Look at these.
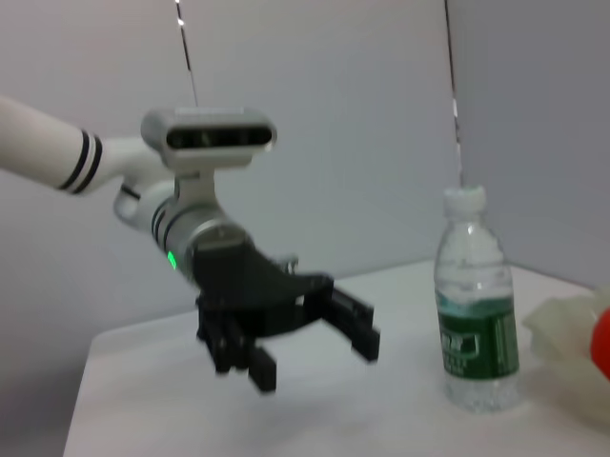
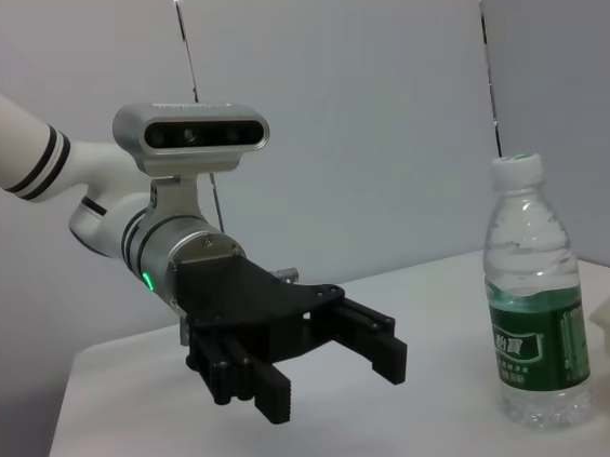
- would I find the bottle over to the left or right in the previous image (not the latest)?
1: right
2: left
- 1: right
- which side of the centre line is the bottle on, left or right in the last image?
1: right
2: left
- 1: right
